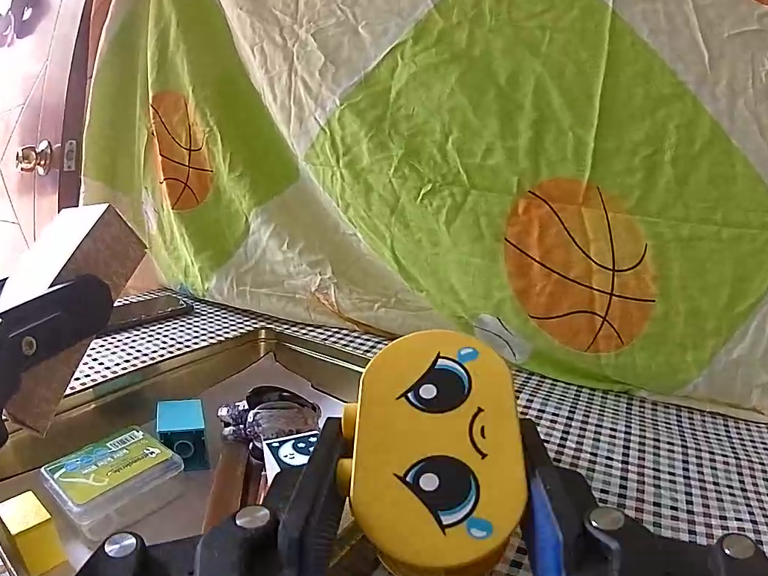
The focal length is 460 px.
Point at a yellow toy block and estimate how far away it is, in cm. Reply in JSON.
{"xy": [435, 476], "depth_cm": 9.2}
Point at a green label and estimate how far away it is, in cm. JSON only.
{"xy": [100, 466], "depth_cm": 18.8}
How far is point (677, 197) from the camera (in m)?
0.363
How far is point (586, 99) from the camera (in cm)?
36.7
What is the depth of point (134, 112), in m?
0.531
